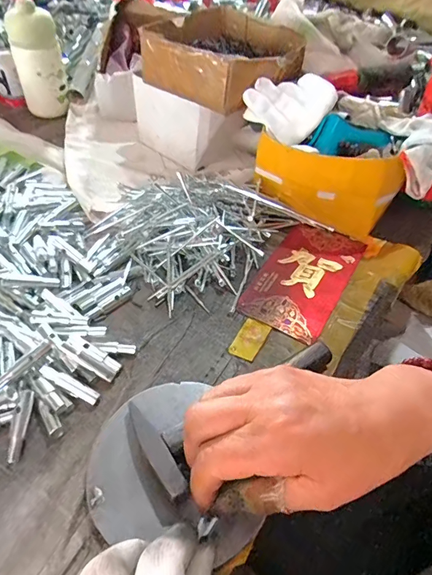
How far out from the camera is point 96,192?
0.507 meters

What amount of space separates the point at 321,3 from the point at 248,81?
0.714 m

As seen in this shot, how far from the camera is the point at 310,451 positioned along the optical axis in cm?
21.3

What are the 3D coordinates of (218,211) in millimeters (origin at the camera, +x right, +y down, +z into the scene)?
(3, -89, 464)

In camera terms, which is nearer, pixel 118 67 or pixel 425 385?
pixel 425 385

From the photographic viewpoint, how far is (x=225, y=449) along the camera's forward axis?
21.7cm

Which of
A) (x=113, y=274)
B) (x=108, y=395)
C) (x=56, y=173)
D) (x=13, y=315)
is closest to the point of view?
(x=108, y=395)

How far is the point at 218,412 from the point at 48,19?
595 millimetres

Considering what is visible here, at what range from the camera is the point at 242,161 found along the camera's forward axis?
584mm

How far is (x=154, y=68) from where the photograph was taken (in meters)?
0.485

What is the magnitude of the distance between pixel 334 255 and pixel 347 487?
27.7cm

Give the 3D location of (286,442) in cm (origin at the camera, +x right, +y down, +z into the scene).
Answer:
(3.7, 8.3, 21.2)

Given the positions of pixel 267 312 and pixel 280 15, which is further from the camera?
pixel 280 15

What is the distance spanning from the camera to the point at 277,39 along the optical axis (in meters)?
0.534

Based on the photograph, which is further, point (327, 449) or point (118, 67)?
point (118, 67)

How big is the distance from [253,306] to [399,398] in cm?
17.9

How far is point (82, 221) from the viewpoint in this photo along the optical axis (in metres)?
0.467

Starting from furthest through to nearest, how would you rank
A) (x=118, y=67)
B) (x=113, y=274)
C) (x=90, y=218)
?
(x=118, y=67)
(x=90, y=218)
(x=113, y=274)

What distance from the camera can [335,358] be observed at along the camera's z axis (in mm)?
357

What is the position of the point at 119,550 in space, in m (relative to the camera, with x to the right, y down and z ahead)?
(-0.052, 0.141, 0.214)

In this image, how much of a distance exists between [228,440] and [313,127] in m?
0.367

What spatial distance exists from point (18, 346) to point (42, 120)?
1.479 ft

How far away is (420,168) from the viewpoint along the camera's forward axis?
0.410 metres
